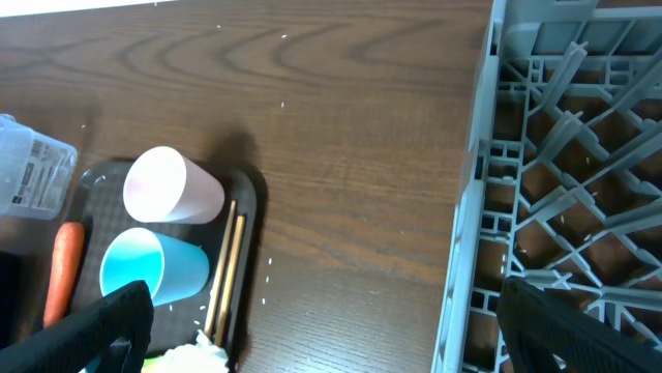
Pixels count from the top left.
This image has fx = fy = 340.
From the viewpoint of someone looking back toward the camera, is the pink cup near (173, 193) on their right or left?
Answer:
right
With image rows numbered from the top starting at zero, is the row number of the pink cup near (173, 193) smaller than that of the light-blue cup near (148, 257)?
Answer:
yes
Scanning sideways across the image, starting from which edge, left or right, would the pink cup near (173, 193) turn up later?
Answer:
right
